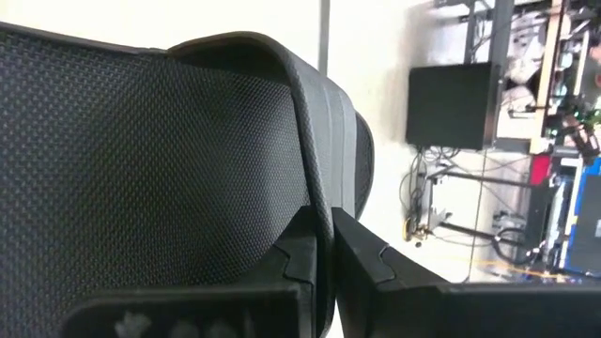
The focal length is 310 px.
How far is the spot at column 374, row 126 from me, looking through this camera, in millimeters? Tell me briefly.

The distance between the lens and the spot at column 374, row 126 is 2147 millimeters.

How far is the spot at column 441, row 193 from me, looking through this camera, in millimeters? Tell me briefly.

The distance between the lens and the spot at column 441, row 193 is 2855 millimeters.

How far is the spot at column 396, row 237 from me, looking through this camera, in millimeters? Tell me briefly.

The distance between the lens and the spot at column 396, row 237 is 2615 millimeters.

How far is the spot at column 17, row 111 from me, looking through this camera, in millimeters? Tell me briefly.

The distance between the lens and the spot at column 17, row 111 is 83 millimeters.

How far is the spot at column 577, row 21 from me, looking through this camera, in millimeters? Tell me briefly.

The distance between the lens and the spot at column 577, row 21 is 2265 millimeters.

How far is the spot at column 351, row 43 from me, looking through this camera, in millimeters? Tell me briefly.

The distance between the lens and the spot at column 351, row 43 is 1861 millimeters.

